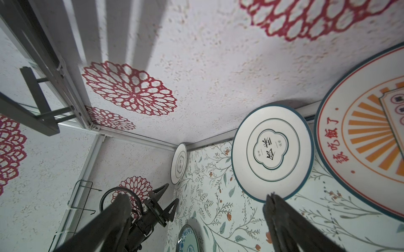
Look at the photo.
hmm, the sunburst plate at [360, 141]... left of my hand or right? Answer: Right
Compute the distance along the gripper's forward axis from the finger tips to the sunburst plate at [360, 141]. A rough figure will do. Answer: ~8 cm
